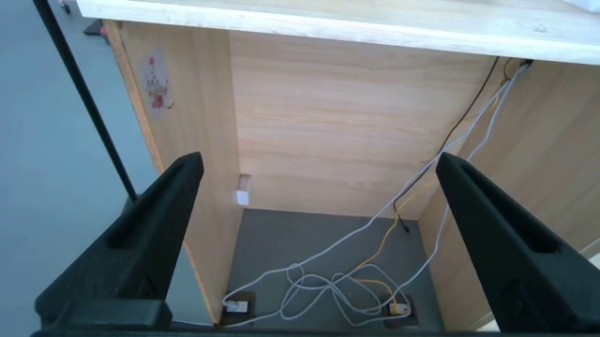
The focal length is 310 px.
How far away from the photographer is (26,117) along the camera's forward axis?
4.765ft

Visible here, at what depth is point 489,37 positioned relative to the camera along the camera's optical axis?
27.0cm

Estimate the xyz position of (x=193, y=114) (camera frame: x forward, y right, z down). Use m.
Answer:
(0.558, -0.189, -0.105)

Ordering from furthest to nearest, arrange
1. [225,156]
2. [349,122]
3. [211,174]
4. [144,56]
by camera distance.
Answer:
[349,122]
[225,156]
[211,174]
[144,56]

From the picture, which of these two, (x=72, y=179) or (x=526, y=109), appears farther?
(x=72, y=179)

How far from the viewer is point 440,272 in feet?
3.716

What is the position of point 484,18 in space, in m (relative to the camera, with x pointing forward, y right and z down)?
(0.327, 0.188, -0.161)

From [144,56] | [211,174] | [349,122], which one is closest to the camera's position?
[144,56]

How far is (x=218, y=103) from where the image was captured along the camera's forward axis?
0.739m

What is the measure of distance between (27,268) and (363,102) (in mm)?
1229

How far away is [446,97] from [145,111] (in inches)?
32.47

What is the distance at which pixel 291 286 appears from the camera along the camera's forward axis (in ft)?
3.666

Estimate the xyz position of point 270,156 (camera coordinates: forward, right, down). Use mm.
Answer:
(1097, -105, -60)

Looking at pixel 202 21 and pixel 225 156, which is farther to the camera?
pixel 225 156

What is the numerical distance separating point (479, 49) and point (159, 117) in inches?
14.33

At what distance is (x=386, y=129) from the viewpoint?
3.291 ft

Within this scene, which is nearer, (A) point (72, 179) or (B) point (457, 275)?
(B) point (457, 275)

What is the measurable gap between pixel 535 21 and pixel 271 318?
101.9cm

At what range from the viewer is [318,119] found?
980 mm

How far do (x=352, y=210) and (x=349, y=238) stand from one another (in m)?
0.120

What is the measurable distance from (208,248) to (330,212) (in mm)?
649

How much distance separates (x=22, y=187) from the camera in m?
1.247

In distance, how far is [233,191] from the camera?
3.467 feet
